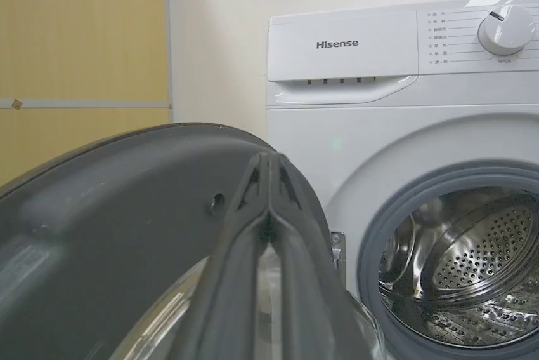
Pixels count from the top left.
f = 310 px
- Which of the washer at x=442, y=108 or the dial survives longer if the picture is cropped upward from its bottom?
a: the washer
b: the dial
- b
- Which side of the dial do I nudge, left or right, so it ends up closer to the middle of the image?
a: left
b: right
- b
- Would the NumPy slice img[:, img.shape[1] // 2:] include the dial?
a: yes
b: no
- a
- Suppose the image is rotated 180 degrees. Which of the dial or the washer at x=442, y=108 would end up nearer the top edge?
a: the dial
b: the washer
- b
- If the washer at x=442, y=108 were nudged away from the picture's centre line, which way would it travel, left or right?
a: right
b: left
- a
